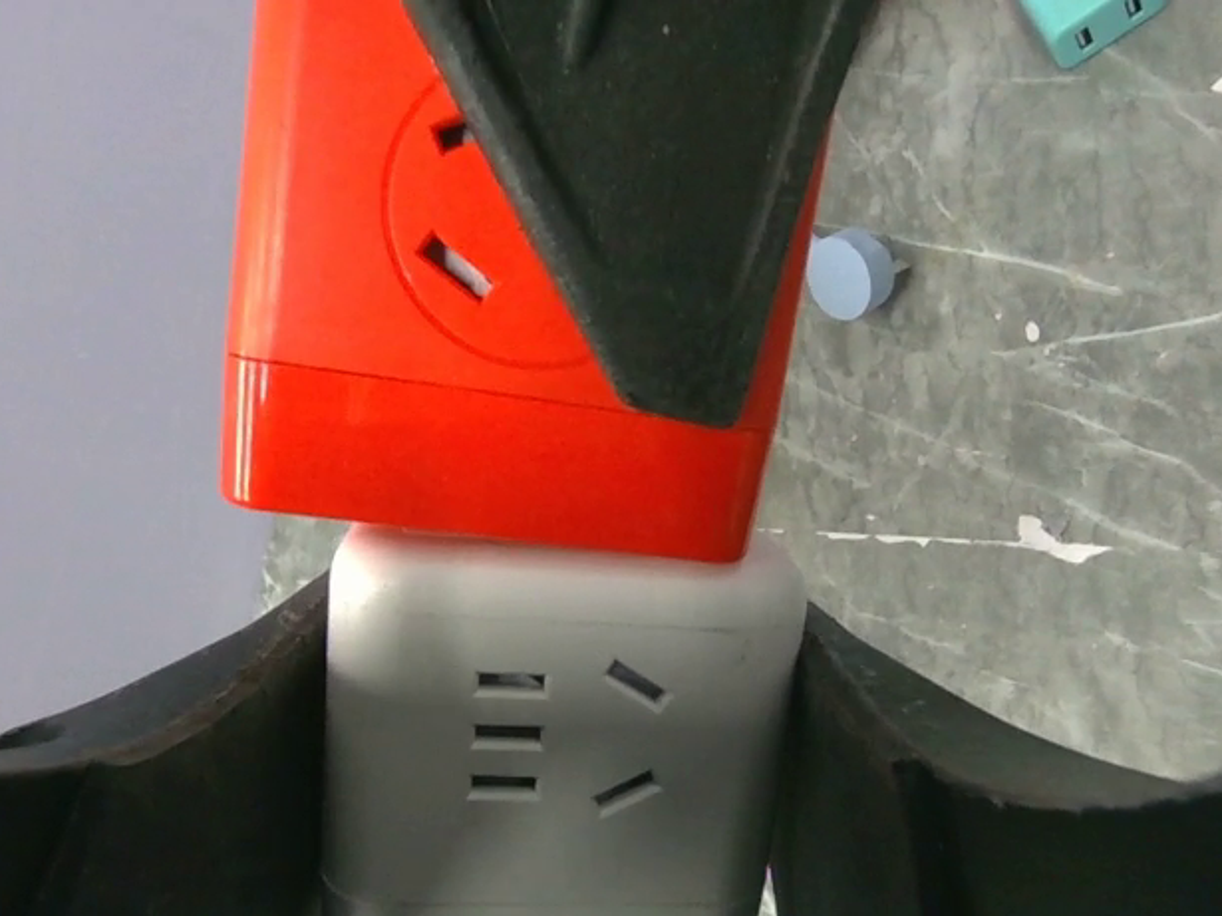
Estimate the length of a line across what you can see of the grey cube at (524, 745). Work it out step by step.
Real size ≈ 5.4 cm
Edge pixels: (329, 739), (776, 753)
Apparent size = √((776 − 329)² + (753 − 739)²) = 447 px
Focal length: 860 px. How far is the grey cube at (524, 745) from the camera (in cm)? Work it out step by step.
Depth = focal length × real size / apparent size = 860 × 5.4 / 447 = 10.4 cm
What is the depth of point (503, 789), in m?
0.103
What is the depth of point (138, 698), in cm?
8.7
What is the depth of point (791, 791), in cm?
11.0
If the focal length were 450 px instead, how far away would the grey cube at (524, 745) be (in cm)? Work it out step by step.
Depth = focal length × real size / apparent size = 450 × 5.4 / 447 = 5.4 cm
